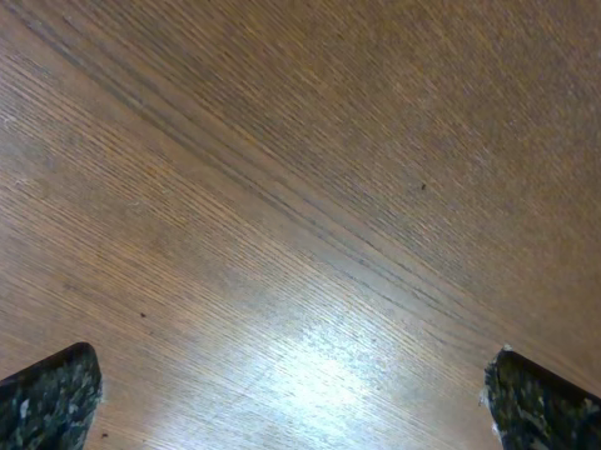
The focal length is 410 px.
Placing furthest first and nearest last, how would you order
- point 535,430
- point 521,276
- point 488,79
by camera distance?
point 521,276 → point 488,79 → point 535,430

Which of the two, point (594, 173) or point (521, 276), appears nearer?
point (594, 173)

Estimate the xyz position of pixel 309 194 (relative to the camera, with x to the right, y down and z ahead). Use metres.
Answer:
(0.005, -0.015, 0.198)

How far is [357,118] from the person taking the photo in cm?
18.5

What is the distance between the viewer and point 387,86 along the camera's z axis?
0.18 meters

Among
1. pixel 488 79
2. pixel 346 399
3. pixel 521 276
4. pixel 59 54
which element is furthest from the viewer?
pixel 346 399

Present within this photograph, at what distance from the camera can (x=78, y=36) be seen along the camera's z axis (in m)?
0.16

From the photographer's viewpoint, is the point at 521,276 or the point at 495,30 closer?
the point at 495,30

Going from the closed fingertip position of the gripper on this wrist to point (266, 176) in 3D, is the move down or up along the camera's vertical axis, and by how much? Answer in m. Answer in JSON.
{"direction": "up", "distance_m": 0.057}

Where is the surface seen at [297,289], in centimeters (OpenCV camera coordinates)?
(-0.2, 3.5, 22.0)

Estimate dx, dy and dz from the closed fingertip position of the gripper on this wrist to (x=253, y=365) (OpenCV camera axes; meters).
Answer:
(-0.028, 0.049, 0.145)

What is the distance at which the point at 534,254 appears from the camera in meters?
0.23

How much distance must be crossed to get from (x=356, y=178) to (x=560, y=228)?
0.399 feet

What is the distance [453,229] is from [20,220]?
213 millimetres

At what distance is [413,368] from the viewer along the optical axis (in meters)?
0.26

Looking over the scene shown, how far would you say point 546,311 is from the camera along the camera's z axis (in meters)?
0.25

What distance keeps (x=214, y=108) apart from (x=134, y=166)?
4.5 cm

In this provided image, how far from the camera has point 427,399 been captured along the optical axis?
0.27 metres

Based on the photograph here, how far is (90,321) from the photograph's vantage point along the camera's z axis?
215mm

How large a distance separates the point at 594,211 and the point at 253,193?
185 mm

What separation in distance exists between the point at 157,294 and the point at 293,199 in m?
0.09

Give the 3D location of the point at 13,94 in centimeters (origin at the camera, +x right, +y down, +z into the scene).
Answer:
(-11.7, -5.3, 16.6)

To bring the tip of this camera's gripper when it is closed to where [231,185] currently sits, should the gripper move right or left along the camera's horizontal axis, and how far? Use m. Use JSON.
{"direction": "left", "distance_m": 0.033}

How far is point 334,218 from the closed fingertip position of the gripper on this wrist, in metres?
0.12

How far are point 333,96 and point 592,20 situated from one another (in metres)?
0.12

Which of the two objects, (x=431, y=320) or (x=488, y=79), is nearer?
(x=488, y=79)

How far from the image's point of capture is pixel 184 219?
197 mm
